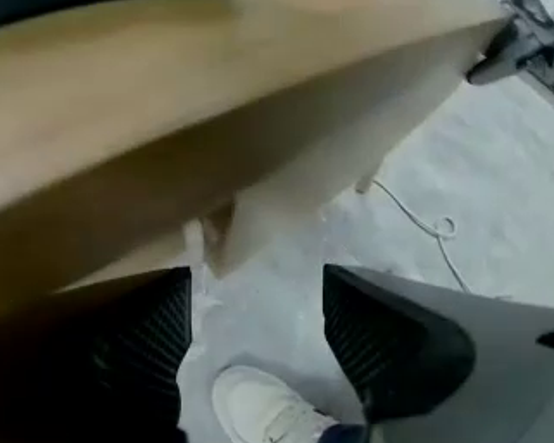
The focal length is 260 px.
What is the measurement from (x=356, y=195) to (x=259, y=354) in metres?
0.39

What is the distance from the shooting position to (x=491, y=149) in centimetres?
84.1

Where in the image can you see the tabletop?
(52, 102)

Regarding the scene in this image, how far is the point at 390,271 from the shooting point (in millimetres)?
548

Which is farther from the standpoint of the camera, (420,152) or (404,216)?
(420,152)

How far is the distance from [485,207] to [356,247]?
18.89 inches

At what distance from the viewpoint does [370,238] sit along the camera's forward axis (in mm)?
573

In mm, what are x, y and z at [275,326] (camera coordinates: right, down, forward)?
(-2, 187, 472)

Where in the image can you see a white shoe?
(266,416)

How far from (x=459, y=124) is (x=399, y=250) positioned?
0.67 metres

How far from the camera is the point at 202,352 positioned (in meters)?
0.43

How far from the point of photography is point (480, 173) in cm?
75.6

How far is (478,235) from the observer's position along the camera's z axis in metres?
0.64

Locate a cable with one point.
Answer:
(435, 233)

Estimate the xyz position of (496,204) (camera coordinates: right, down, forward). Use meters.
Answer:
(0.686, -0.012, 0.709)

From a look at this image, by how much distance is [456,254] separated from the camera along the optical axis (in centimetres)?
59.5

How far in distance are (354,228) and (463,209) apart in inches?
14.23

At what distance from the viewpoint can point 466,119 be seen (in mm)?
896

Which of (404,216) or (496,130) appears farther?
(496,130)
